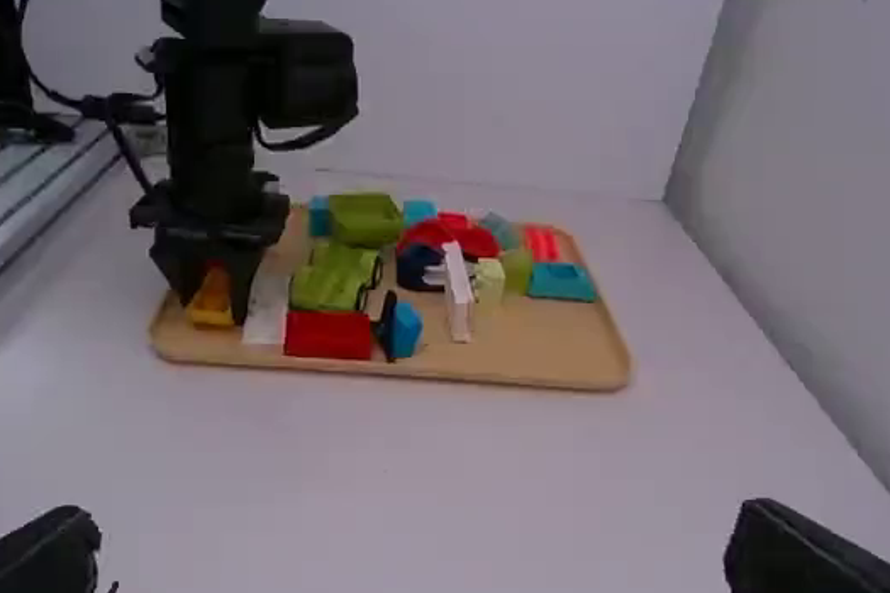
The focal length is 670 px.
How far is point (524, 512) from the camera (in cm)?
40.5
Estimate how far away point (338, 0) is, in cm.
72.5
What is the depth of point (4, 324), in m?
0.502
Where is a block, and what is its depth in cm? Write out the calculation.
Position in the image: (563, 282)
Endpoints: (530, 278), (593, 284)
Size in the image = √((593 − 530)² + (284 − 278)²) = 63 px
Actual size ≈ 5.8 cm
Depth = focal length × actual size / size in the image = 670 × 5.8 / 63 = 61.7 cm
